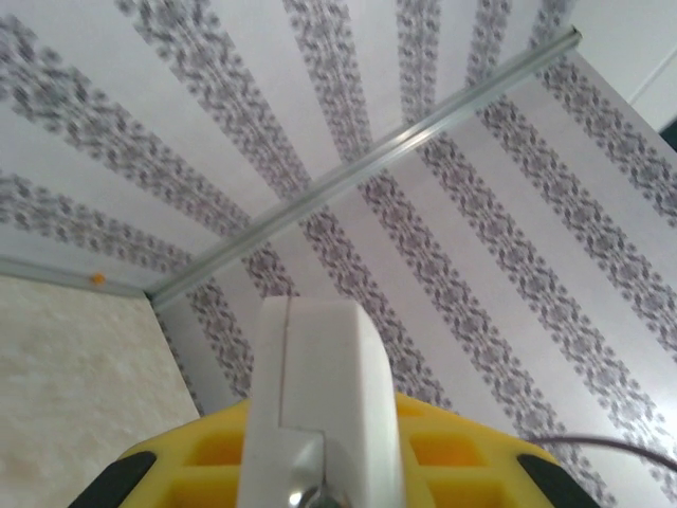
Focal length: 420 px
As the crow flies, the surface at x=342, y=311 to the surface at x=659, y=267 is 83 cm.
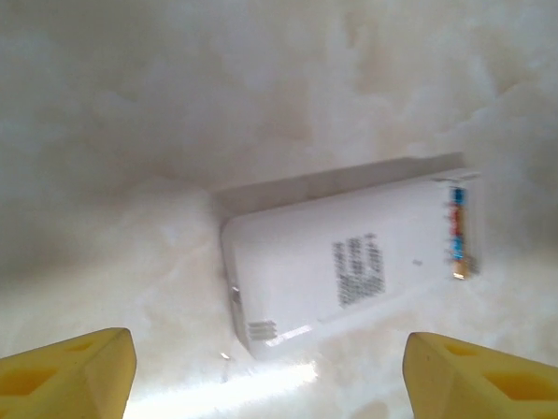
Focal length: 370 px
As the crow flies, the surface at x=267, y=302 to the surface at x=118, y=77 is 9 cm.
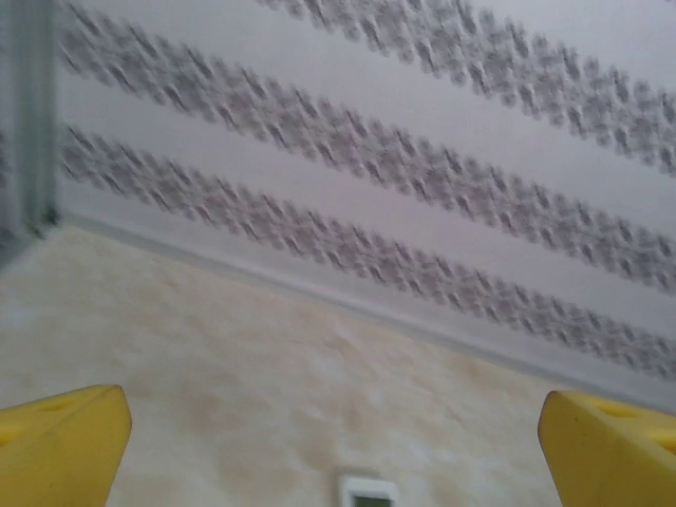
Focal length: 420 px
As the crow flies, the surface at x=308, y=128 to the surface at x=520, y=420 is 43 cm.
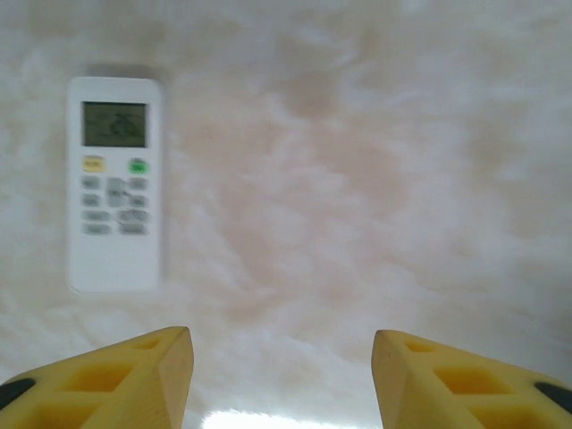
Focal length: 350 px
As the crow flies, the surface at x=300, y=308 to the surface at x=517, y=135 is 20 cm.
